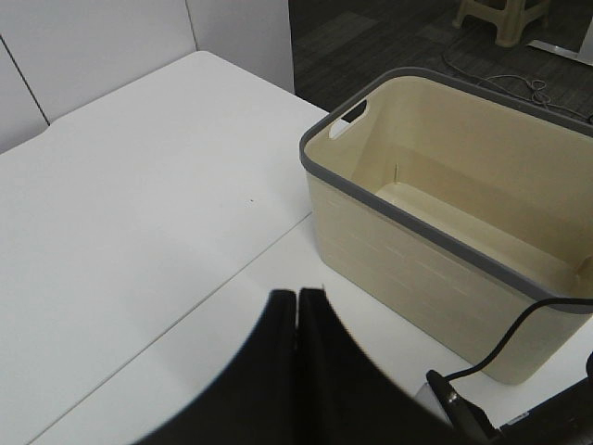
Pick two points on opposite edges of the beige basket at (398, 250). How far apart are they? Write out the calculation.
Real span: about 30.7 cm
Edges: (411, 321), (490, 92)
Apparent span = sqrt((490 - 411)^2 + (321 - 92)^2) = 242 px
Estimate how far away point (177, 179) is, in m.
0.837
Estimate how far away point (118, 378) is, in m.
0.585
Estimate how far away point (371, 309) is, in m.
0.625
